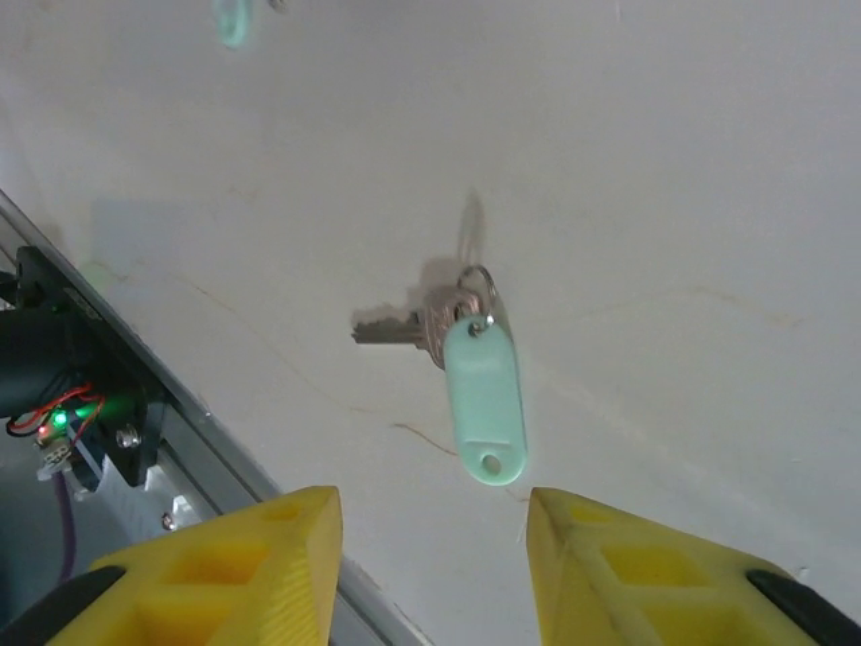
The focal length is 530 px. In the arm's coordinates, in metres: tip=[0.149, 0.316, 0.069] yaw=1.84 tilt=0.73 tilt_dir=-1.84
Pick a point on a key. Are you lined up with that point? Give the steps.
Key: at (447, 303)
Where the gripper would land, going straight down: (565, 432)
Offset right in the image ~ -0.037 m
Offset up in the image ~ 0.032 m
Image right, in the arm's axes = (cos(yaw), sin(yaw)) = (cos(1.84), sin(1.84)) = (-0.266, 0.964)
Image up, in the arm's axes = (-sin(yaw), cos(yaw)) = (-0.964, -0.266)
Move = offset right * image right + offset up * image up = -0.037 * (-0.266, 0.964) + 0.032 * (-0.964, -0.266) = (-0.021, -0.044) m
Target = tip + move = (0.149, 0.316) + (-0.021, -0.044) = (0.128, 0.272) m
Length of the move = sqrt((-0.021)**2 + (-0.044)**2) = 0.049 m
Lined up (within 0.02 m)? 0.049 >= 0.02, so no
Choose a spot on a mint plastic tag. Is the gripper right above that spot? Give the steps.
Mint plastic tag: at (482, 377)
Where the gripper would land, going straight down: (565, 432)
Offset right in the image ~ -0.024 m
Offset up in the image ~ 0.012 m
Image right, in the arm's axes = (cos(yaw), sin(yaw)) = (cos(1.84), sin(1.84)) = (-0.266, 0.964)
Image up, in the arm's axes = (-sin(yaw), cos(yaw)) = (-0.964, -0.266)
Move = offset right * image right + offset up * image up = -0.024 * (-0.266, 0.964) + 0.012 * (-0.964, -0.266) = (-0.005, -0.026) m
Target = tip + move = (0.149, 0.316) + (-0.005, -0.026) = (0.144, 0.290) m
Length of the move = sqrt((-0.005)**2 + (-0.026)**2) = 0.026 m
Lined up (within 0.02 m)? 0.026 >= 0.02, so no
